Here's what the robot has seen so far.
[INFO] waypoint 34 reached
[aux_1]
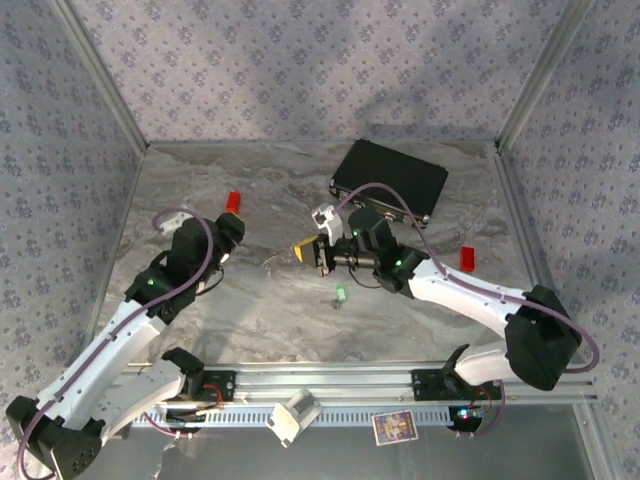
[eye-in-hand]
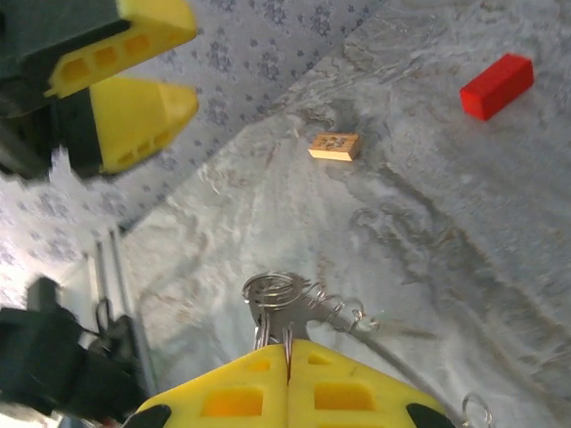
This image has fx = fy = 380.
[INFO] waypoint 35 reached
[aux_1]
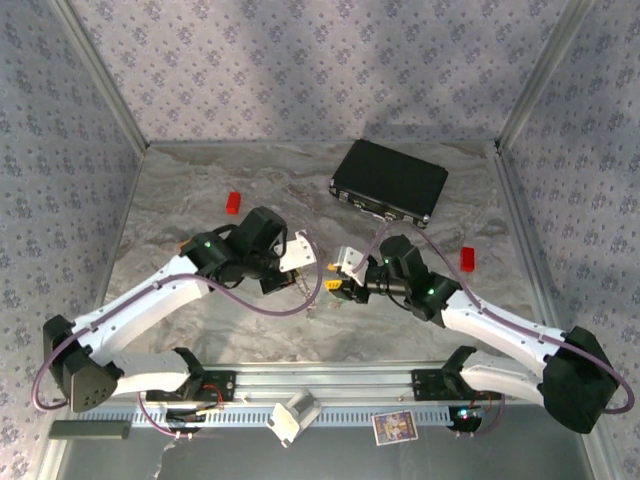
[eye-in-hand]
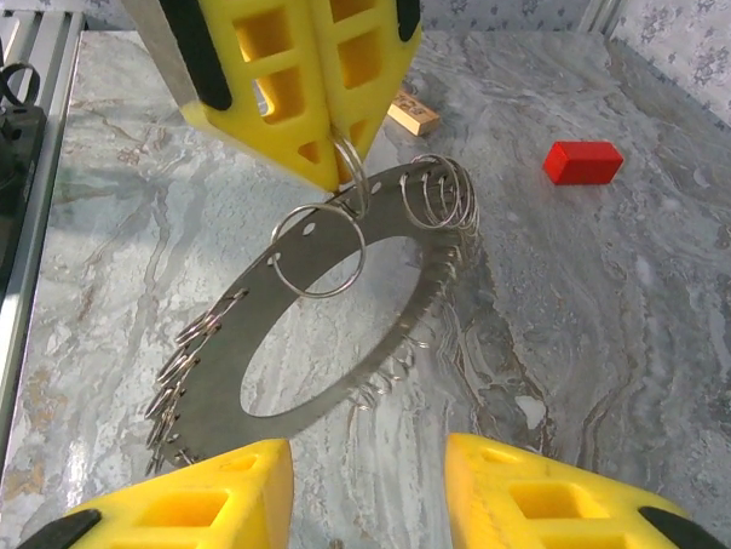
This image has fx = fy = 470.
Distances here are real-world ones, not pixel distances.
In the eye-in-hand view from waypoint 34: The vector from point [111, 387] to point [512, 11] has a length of 24.0 inches.
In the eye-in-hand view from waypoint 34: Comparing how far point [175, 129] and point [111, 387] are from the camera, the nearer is point [175, 129].
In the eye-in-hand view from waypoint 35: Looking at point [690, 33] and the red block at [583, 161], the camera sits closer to the red block at [583, 161].
